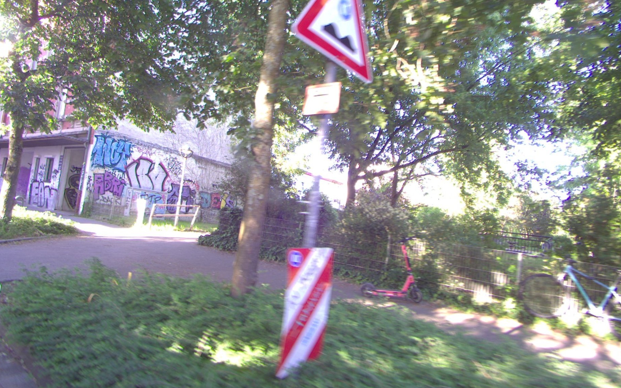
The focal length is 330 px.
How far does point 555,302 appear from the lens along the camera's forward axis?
6557 mm

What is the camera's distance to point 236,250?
10.0m

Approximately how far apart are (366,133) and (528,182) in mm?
13191

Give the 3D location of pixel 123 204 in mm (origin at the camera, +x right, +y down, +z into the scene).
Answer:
(-9775, 545, 17594)

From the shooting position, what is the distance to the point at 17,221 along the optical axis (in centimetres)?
901

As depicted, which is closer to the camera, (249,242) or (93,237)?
(249,242)

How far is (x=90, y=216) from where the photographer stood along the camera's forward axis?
1583 centimetres

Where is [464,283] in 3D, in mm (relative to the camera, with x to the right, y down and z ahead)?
(3429, 1900, 7333)

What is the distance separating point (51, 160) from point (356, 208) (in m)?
19.7

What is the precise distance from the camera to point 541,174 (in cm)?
1286

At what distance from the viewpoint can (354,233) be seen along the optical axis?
788 cm

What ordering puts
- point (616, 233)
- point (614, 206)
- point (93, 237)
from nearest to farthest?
point (614, 206) < point (616, 233) < point (93, 237)

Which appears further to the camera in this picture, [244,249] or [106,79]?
[244,249]

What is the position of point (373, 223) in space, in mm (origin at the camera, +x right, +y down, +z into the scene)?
(1457, 659, 7645)

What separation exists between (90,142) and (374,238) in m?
15.4

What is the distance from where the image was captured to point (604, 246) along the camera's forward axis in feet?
19.2

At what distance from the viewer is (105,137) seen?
54.9 ft

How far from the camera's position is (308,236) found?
8812mm

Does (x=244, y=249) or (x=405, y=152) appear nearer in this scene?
(x=244, y=249)

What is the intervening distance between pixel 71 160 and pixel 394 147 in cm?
1713

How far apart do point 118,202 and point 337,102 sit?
1830 cm

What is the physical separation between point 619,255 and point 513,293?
74.7 inches

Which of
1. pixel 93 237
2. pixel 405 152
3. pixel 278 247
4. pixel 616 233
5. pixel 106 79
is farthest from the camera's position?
pixel 405 152
